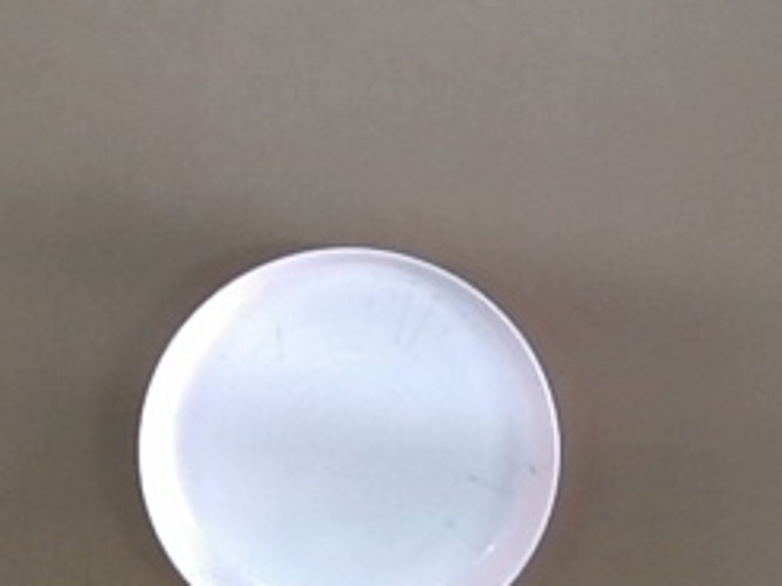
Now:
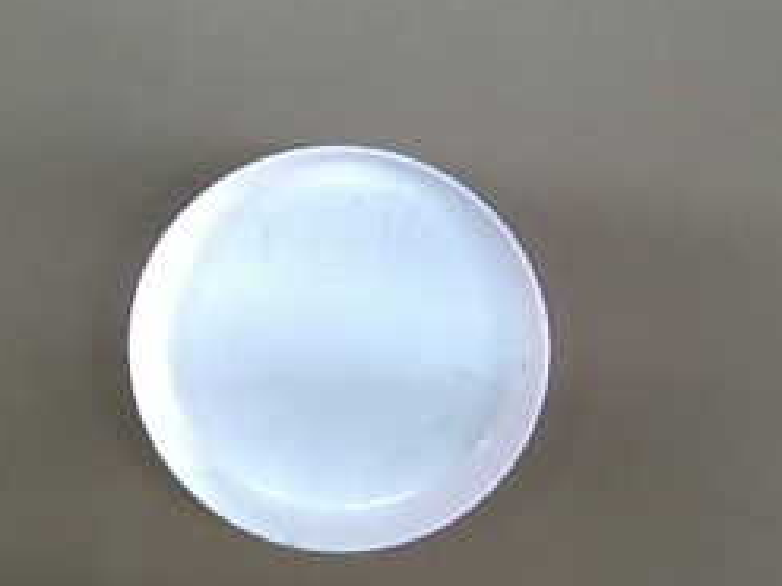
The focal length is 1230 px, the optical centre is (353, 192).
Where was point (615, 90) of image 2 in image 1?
[628, 198]
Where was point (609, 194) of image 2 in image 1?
[620, 301]
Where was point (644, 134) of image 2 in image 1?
[656, 242]
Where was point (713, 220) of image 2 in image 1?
[723, 328]
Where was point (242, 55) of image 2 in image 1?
[260, 155]
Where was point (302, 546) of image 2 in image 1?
out of view
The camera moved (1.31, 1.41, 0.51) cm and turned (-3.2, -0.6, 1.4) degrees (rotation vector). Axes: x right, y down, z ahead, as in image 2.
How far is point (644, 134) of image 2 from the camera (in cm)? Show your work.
In image 1: (656, 242)
Lens distortion: small
Corrected for the turn = (656, 242) rotated by (3.2, 0.6, -1.4) degrees = (670, 166)
Shift in y = 166 − 134 = 32 px
Pixels from centre = 166 − 192 = -26 px
Depth = (focal length × move down − pixels from centre × move ahead) / shift = (1230 × 1.41 − (-26) × 0.51) / 32 = (1734.3 − (-13.26)) / 32 = 1747.56 / 32 = 54.6 cm
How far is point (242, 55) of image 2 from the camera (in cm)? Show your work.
In image 1: (260, 155)
Lens distortion: small
Corrected for the turn = (260, 155) rotated by (3.2, 0.6, -1.4) degrees = (271, 88)
Shift in y = 88 − 55 = 33 px
Pixels from centre = 88 − 192 = -104 px
Depth = (focal length × move down − pixels from centre × move ahead) / shift = (1230 × 1.41 − (-104) × 0.51) / 33 = (1734.3 − (-53.04)) / 33 = 1787.34 / 33 = 54.2 cm
